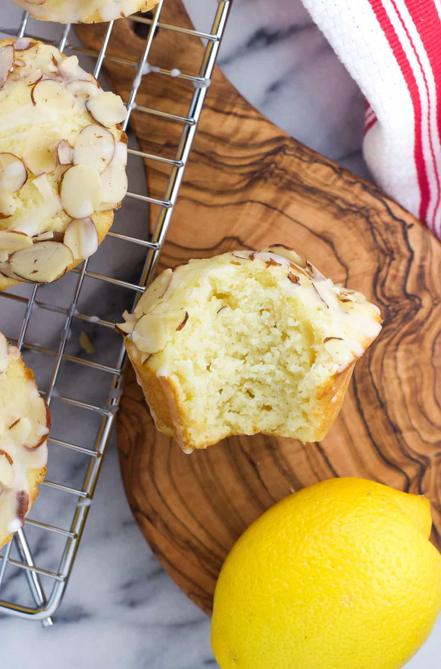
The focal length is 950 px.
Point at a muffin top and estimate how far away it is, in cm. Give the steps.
Pixel: (267, 271)
Edge pixels: (125, 313), (377, 309)
Size in pixels = sqrt((377 - 125)^2 + (313 - 309)^2) = 252 px
Real size ≈ 7.5 cm
Depth = focal length * real size / size in pixels = 950 * 7.5 / 252 = 28.3 cm
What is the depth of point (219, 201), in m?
0.32
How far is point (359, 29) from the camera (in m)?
0.30
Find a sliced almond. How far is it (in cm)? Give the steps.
Pixel: (41, 261)
Edge pixels: (11, 267), (73, 256)
Size in pixels = sqrt((73 - 11)^2 + (267 - 256)^2) = 63 px
Real size ≈ 1.9 cm
Depth = focal length * real size / size in pixels = 950 * 1.9 / 63 = 28.7 cm
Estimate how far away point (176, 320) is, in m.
0.28
